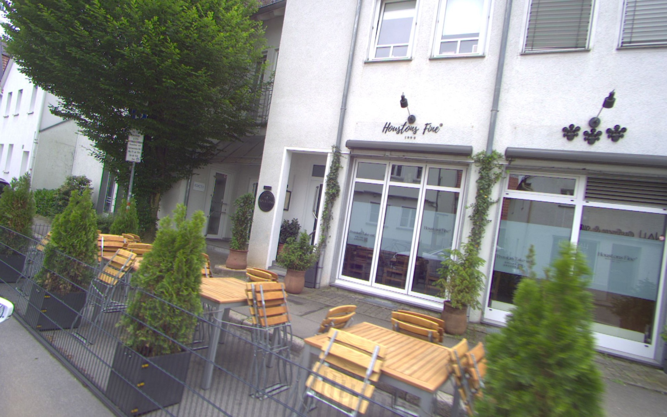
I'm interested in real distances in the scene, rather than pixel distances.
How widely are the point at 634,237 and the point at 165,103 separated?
9317 mm

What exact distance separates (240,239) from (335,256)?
85.6 inches

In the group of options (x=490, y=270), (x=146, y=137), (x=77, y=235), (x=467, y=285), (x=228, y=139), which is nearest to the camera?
(x=77, y=235)

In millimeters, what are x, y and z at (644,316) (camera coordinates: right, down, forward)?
(5146, 1572, 5701)

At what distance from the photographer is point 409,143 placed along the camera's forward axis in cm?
660

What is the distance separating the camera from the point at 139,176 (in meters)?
9.38

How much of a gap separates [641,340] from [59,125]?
18748mm

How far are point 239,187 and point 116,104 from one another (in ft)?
15.6

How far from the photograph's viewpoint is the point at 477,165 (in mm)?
6261

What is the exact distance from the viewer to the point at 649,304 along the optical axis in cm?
567

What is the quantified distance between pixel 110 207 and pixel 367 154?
33.8 ft

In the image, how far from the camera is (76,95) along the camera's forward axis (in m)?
8.07

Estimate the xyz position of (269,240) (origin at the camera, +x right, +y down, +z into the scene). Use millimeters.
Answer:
(-1547, 510, 8094)

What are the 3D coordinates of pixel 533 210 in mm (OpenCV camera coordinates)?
(5950, -217, 10259)

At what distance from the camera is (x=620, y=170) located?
544 centimetres

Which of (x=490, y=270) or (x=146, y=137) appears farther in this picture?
(x=146, y=137)

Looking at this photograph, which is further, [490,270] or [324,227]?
[324,227]

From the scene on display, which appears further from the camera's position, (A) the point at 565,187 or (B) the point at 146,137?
(B) the point at 146,137

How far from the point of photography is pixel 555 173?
5.95 m

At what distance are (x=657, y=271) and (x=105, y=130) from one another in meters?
12.1

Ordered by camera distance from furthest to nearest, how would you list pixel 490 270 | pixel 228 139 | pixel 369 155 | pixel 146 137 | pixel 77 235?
1. pixel 228 139
2. pixel 146 137
3. pixel 369 155
4. pixel 490 270
5. pixel 77 235

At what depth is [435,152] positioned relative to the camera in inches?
252

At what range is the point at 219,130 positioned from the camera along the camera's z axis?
27.7ft
